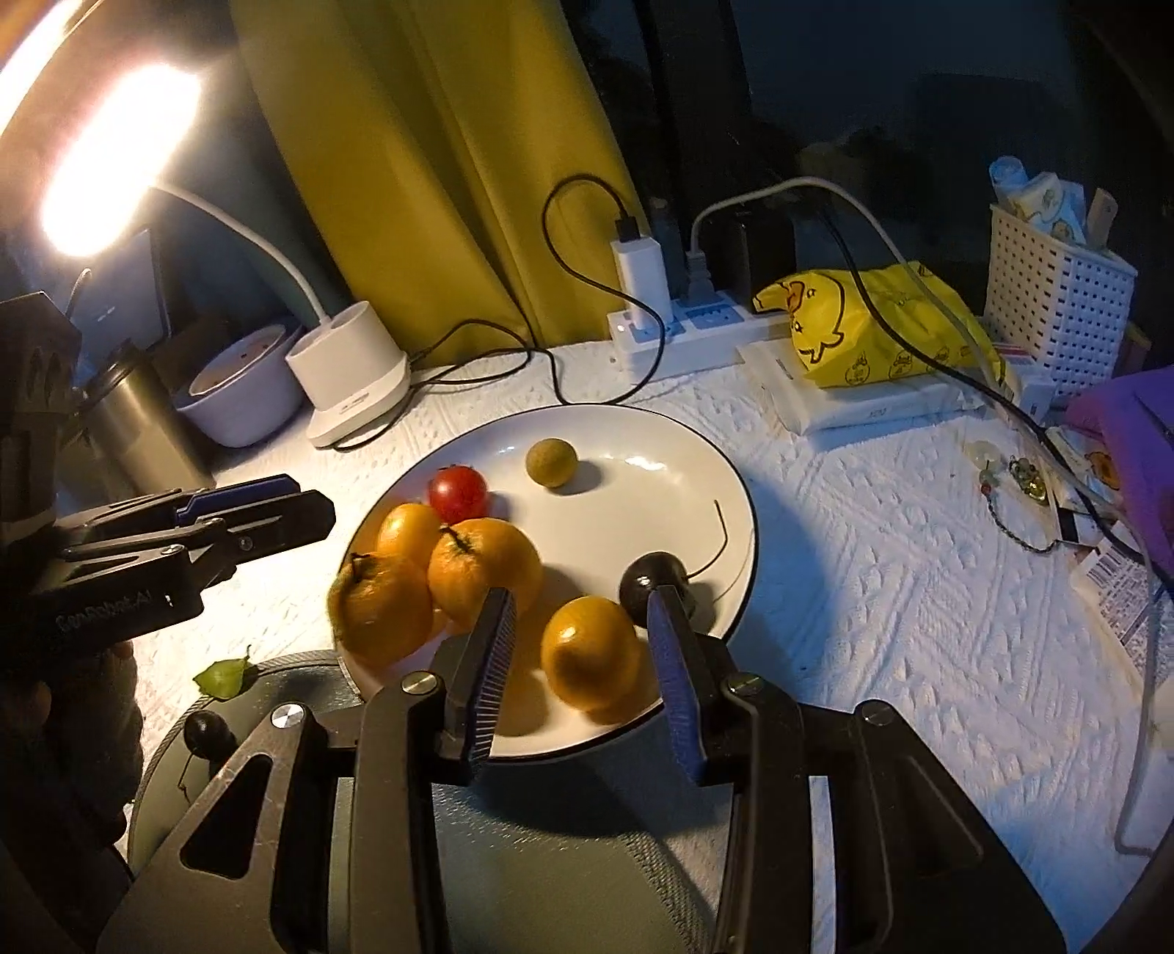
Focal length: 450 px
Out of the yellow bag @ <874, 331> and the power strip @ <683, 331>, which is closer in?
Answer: The yellow bag.
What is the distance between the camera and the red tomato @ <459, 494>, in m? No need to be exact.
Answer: 0.20 meters from the camera.
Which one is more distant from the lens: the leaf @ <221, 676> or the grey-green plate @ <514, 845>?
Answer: That would be the leaf.
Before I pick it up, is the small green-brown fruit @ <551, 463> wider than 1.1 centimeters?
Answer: Yep.
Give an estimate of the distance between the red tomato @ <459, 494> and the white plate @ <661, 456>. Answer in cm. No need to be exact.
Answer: Roughly 9 centimeters in a straight line.
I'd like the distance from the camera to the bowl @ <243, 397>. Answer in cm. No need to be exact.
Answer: Roughly 31 centimeters.
